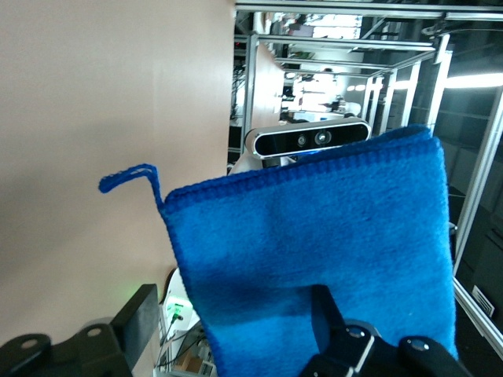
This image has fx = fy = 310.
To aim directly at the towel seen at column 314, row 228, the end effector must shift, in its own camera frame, up.
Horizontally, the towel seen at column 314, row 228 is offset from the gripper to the right.
